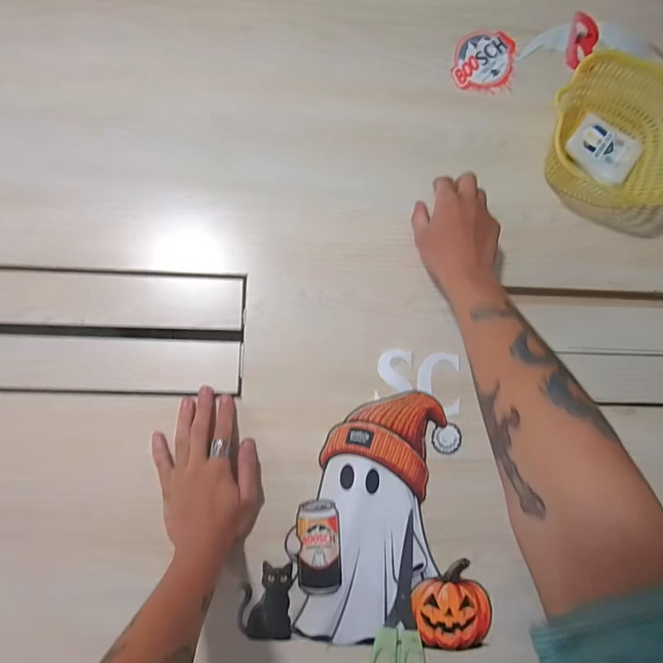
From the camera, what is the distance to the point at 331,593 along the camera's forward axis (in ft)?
1.544

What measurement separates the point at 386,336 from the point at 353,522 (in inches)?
8.71

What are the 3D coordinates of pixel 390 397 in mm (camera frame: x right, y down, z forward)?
(71, 79, 492)

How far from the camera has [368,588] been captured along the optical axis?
0.474m

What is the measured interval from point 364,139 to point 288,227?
0.519 feet

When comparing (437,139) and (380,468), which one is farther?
(437,139)

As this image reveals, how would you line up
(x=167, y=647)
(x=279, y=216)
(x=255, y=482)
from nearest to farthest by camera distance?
(x=167, y=647), (x=255, y=482), (x=279, y=216)

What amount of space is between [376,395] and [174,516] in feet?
0.847

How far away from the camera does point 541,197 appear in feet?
1.765

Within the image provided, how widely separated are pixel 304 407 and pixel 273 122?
0.363 m

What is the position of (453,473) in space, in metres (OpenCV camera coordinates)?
(0.146, 0.170, 0.490)

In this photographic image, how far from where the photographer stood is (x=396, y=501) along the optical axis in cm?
48.3

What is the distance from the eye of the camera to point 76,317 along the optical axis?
48.8 cm

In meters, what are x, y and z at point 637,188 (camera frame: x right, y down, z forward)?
(0.387, -0.182, 0.520)

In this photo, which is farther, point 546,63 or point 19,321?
point 546,63

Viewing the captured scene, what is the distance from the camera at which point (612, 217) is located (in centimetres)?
53.0

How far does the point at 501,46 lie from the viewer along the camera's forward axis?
54.3cm

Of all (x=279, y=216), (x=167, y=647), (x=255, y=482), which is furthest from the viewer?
(x=279, y=216)

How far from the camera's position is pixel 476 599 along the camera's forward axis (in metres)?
0.480

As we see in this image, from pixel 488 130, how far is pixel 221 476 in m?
0.543

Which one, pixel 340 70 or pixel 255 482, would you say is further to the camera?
pixel 340 70

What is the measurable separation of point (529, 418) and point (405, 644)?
0.350m

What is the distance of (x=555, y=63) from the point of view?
1.796 ft
